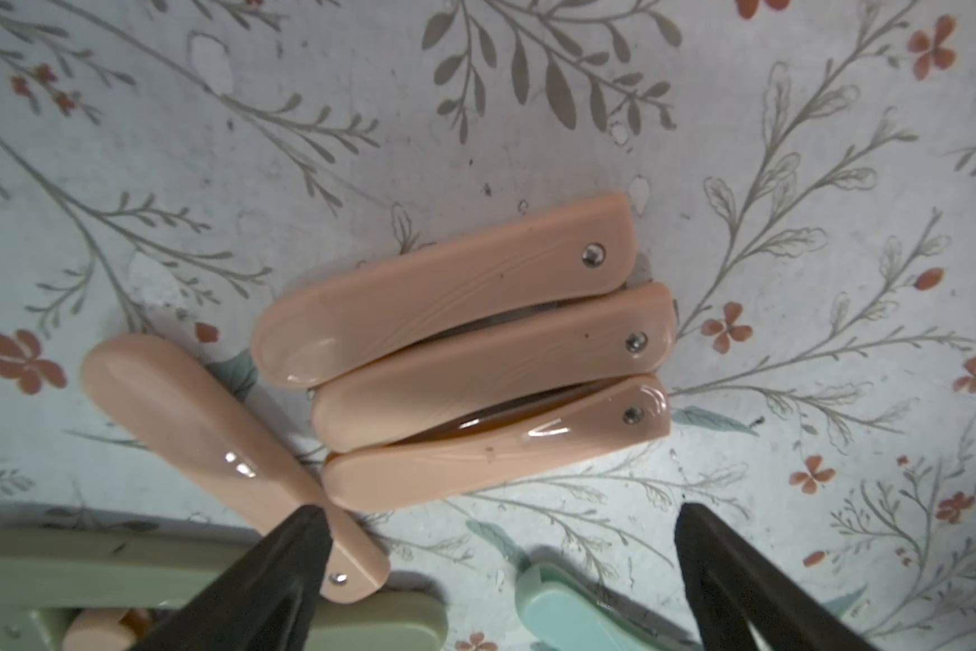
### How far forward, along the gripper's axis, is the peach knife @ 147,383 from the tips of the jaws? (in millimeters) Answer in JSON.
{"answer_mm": 15}

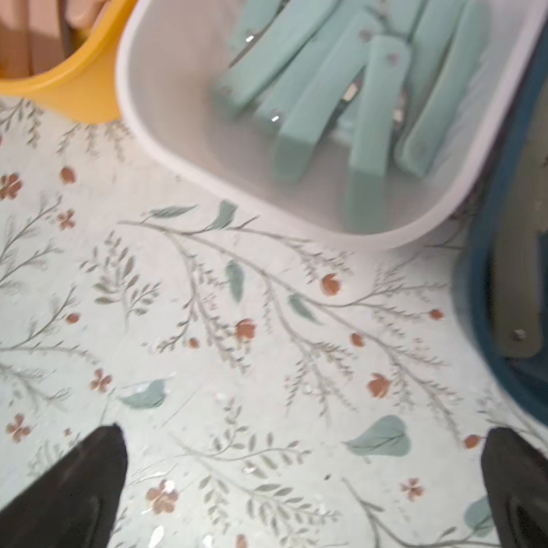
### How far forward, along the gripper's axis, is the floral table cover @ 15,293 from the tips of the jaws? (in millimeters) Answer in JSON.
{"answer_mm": 129}

